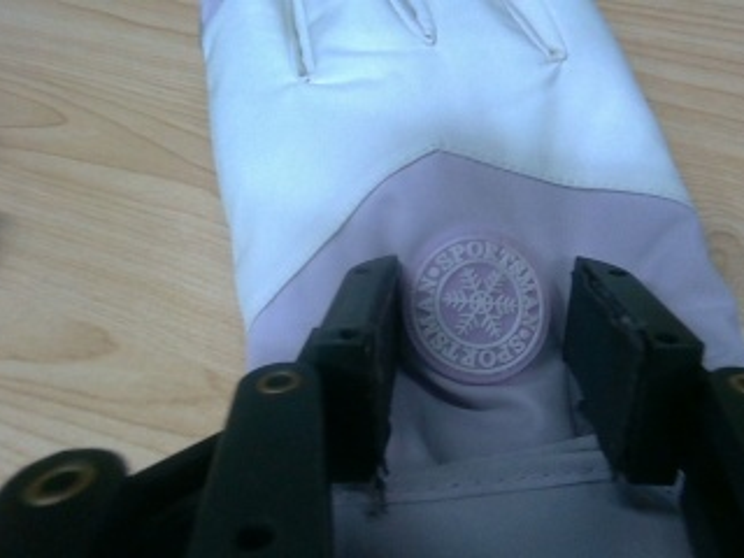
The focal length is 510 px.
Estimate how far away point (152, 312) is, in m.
0.14
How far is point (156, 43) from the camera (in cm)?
18.7
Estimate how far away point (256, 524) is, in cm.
4.5
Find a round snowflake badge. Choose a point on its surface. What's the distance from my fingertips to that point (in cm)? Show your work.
Where the fingertips would meet: at (473, 308), depth ≈ 11.2 cm
Round snowflake badge: at (477, 305), depth ≈ 9.5 cm
Forward = object depth − fingertip depth = 9.5 − 11.2 = -1.7 cm
Right of the fingertips ≈ -0.1 cm
Down from the fingertips ≈ -0.1 cm
Total distance = √(forward² + right² + down²) = √((-1.7)² + (-0.1)² + (-0.1)²) = 1.7 cm
